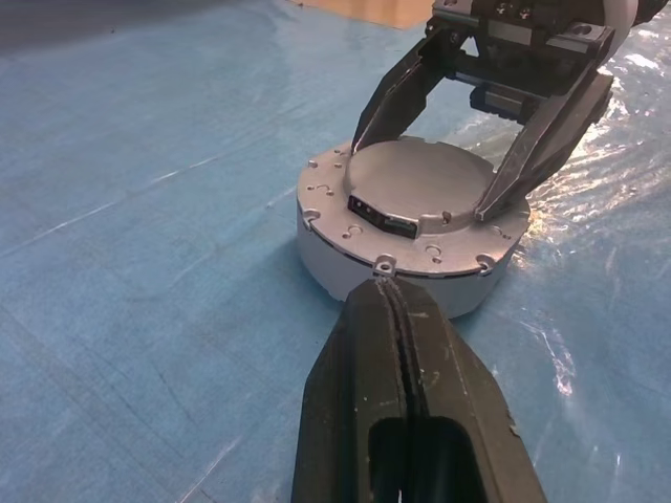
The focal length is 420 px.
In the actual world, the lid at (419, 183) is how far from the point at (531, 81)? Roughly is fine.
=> That's roughly 8 centimeters.
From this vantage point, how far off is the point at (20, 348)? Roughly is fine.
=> Maybe 15 centimeters.
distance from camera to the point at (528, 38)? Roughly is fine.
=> Its depth is about 17 centimeters.
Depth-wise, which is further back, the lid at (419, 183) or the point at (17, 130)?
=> The point at (17, 130) is the more distant one.
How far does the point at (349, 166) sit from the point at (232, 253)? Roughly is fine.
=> Just about 7 centimeters.
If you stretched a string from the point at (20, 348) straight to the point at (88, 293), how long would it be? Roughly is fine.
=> Close to 3 centimeters.
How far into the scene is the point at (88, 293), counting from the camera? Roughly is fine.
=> It's roughly 17 centimeters from the lens.
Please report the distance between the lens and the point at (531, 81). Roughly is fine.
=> The camera is 19 centimeters from the point at (531, 81).
